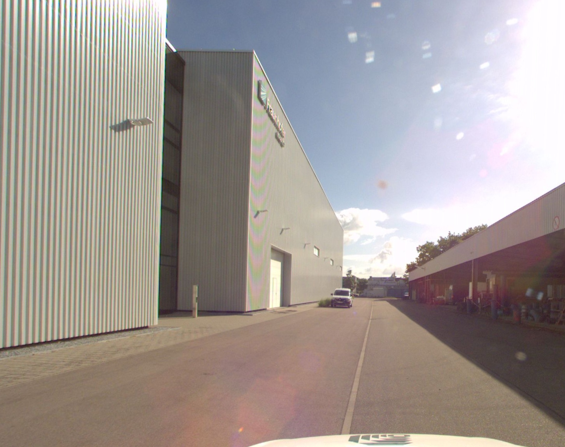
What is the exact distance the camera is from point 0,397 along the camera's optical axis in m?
5.37

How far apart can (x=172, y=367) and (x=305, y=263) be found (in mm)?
31201

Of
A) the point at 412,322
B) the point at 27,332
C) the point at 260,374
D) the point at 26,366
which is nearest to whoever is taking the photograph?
the point at 260,374

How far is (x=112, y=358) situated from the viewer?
8.00 metres

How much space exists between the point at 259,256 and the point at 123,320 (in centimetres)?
1261

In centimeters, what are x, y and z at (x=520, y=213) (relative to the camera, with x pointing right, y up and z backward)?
(1177, 72, -1704)

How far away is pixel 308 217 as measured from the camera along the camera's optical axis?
132 feet

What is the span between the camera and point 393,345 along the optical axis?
9962 millimetres

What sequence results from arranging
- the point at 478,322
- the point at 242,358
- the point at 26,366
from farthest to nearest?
the point at 478,322 → the point at 242,358 → the point at 26,366

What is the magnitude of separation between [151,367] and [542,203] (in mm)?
15821

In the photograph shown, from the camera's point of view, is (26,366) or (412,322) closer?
(26,366)

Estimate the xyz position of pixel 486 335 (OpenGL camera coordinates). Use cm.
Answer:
(694, -367, -1140)

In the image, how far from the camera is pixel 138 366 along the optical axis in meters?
7.18

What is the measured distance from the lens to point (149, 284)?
513 inches

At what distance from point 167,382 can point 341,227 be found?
232 ft

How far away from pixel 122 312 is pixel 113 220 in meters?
2.53

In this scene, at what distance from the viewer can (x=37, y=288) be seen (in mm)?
9234

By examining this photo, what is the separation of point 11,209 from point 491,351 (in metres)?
10.6

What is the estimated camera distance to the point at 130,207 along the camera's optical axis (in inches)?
488

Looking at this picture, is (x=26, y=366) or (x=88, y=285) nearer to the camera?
(x=26, y=366)

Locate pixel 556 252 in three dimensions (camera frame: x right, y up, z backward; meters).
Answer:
(22.60, -1.99, -27.17)

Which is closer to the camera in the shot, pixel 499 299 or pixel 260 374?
pixel 260 374

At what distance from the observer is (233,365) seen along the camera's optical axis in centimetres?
742
